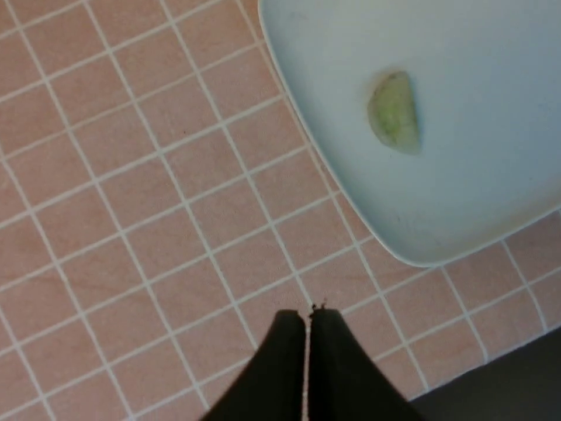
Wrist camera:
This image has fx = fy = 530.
the point at (20,99) z distance from camera ... 36.7 cm
pixel of the plate ... (505,176)
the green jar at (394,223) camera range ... not in view
